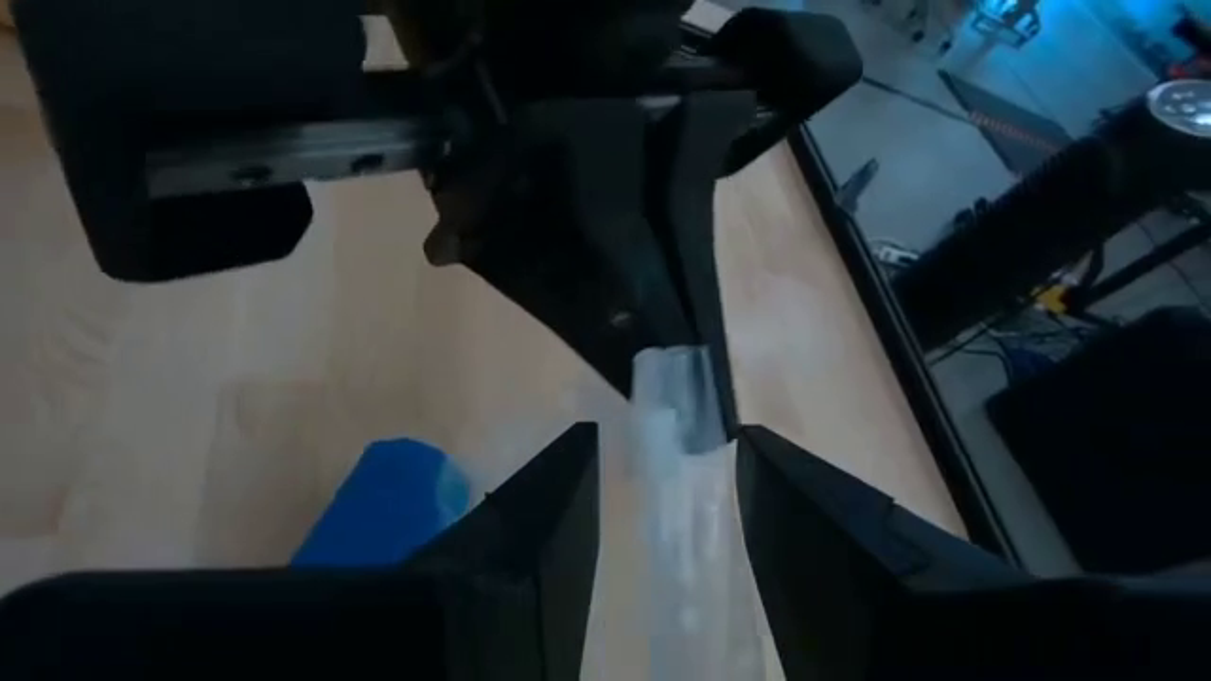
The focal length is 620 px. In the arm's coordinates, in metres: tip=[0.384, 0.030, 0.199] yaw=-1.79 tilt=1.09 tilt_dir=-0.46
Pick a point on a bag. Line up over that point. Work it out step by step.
Bag: at (666, 445)
Spot straight below the gripper: (435, 666)
Offset right in the image ≈ 0.009 m
Offset up in the image ≈ 0.011 m
Image right, in the arm's axes = (cos(yaw), sin(yaw)) = (cos(-1.79), sin(-1.79)) = (-0.217, -0.976)
Image up, in the arm's axes = (-sin(yaw), cos(yaw)) = (0.976, -0.217)
Move = offset right × image right + offset up × image up = 0.009 × (-0.217, -0.976) + 0.011 × (0.976, -0.217) = (0.009, -0.011) m
New position = tip + move = (0.384, 0.030) + (0.009, -0.011) = (0.393, 0.019) m
Length of the move = √(0.009² + (-0.011)²) = 0.014 m
Lined up to begin with (within 0.02 m)? 0.014 < 0.02, so yes
